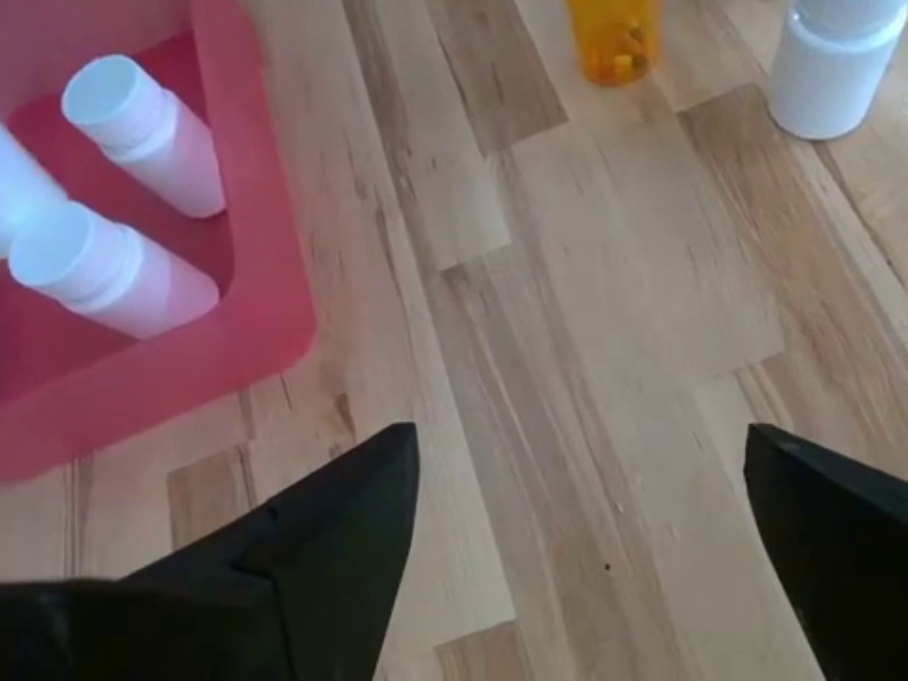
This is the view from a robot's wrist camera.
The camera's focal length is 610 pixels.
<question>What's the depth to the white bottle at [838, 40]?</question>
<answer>Roughly 20.9 cm from the viewpoint.</answer>
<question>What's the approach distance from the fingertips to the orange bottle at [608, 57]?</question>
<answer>20.3 cm forward.</answer>
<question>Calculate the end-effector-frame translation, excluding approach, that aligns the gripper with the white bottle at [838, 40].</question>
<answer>9.4 cm right and 7.9 cm up, then it's aligned.</answer>
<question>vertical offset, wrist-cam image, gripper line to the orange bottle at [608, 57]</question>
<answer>About 7.9 cm up.</answer>
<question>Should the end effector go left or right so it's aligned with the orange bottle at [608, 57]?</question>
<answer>For the orange bottle at [608, 57], it's right.</answer>
